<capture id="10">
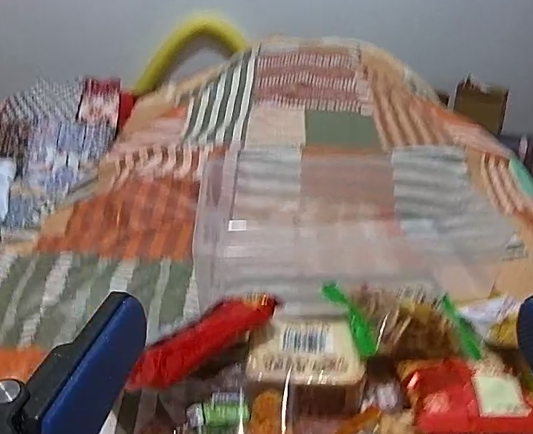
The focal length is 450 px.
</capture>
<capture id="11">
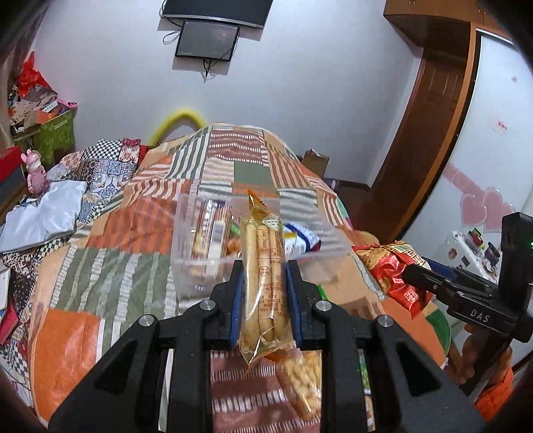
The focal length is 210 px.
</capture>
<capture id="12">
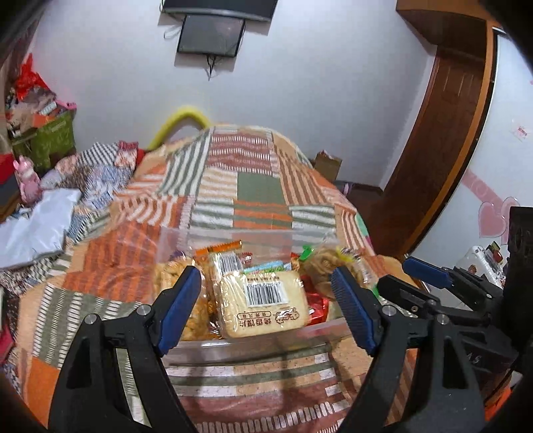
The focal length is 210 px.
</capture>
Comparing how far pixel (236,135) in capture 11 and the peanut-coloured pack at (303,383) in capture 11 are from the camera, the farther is pixel (236,135) in capture 11.
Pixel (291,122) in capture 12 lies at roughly 59.1 inches from the camera.
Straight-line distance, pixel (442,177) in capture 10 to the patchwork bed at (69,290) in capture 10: 18.7 inches.
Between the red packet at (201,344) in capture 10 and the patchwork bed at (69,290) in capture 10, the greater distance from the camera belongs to the patchwork bed.
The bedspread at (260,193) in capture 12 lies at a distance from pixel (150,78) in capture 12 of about 51.0 inches.
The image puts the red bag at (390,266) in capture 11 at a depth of 6.8 inches.
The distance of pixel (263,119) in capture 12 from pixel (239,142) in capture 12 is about 39.5 inches.
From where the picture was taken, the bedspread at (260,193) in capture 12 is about 18.5 inches away.
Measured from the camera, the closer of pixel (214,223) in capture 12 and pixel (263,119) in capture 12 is pixel (214,223) in capture 12.
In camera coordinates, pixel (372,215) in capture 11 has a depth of 78.9 inches.
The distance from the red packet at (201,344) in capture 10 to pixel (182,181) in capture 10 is 12.0 inches.
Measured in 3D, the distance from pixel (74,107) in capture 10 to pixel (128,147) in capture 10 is 19.3 inches.
